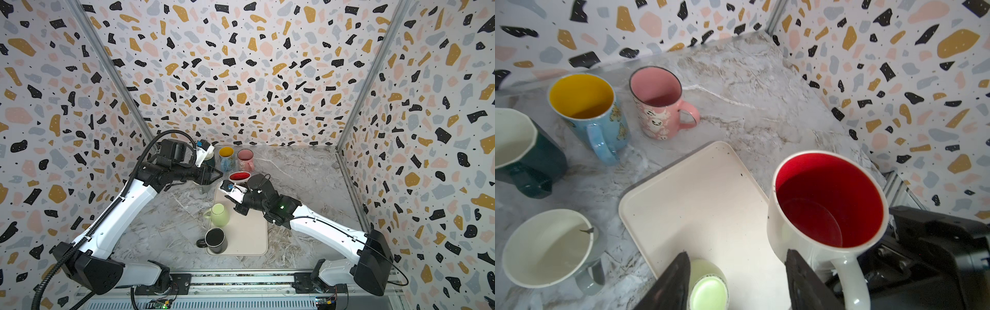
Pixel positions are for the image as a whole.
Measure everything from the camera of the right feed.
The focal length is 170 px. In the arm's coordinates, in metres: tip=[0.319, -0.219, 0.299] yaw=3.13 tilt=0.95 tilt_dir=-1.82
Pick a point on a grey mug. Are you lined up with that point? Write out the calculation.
Grey mug: pixel (548, 247)
Going straight down, the gripper lands at: (691, 255)
Offset right in the image ≈ -0.210 m
Offset up in the image ≈ 0.013 m
Image right, in the arm's axes = (cos(yaw), sin(yaw)) = (cos(3.13), sin(3.13)) = (-1.000, 0.012)
Image up, in the arm's axes = (-sin(yaw), cos(yaw)) = (-0.012, -1.000)
Move = offset right · image right + offset up · image up = -0.210 · (-1.000, 0.012) + 0.013 · (-0.012, -1.000) = (0.210, -0.016) m
Goal = tip + move = (0.319, -0.219) + (0.210, -0.016) = (0.529, -0.235) m
Distance to move = √(0.210² + (-0.016)²) = 0.211 m
Lined up (within 0.02 m)? 0.211 ≥ 0.02, so no
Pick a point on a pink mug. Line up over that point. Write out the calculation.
Pink mug: pixel (655, 108)
Going straight down, the gripper lands at: (691, 255)
Offset right in the image ≈ -0.095 m
Offset up in the image ≈ 0.216 m
Image right, in the arm's axes = (cos(yaw), sin(yaw)) = (cos(3.13), sin(3.13)) = (-1.000, 0.012)
Image up, in the arm's axes = (-sin(yaw), cos(yaw)) = (-0.012, -1.000)
Move = offset right · image right + offset up · image up = -0.095 · (-1.000, 0.012) + 0.216 · (-0.012, -1.000) = (0.092, -0.217) m
Goal = tip + move = (0.319, -0.219) + (0.092, -0.217) = (0.411, -0.436) m
Distance to move = √(0.092² + (-0.217)²) = 0.236 m
Lined up to begin with (within 0.02 m)? 0.236 ≥ 0.02, so no
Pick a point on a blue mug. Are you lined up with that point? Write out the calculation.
Blue mug: pixel (588, 113)
Going straight down, the gripper lands at: (691, 255)
Offset right in the image ≈ -0.214 m
Offset up in the image ≈ 0.222 m
Image right, in the arm's axes = (cos(yaw), sin(yaw)) = (cos(3.13), sin(3.13)) = (-1.000, 0.012)
Image up, in the arm's axes = (-sin(yaw), cos(yaw)) = (-0.012, -1.000)
Move = offset right · image right + offset up · image up = -0.214 · (-1.000, 0.012) + 0.222 · (-0.012, -1.000) = (0.211, -0.225) m
Goal = tip + move = (0.319, -0.219) + (0.211, -0.225) = (0.530, -0.444) m
Distance to move = √(0.211² + (-0.225)²) = 0.308 m
Lined up (within 0.02 m)? 0.308 ≥ 0.02, so no
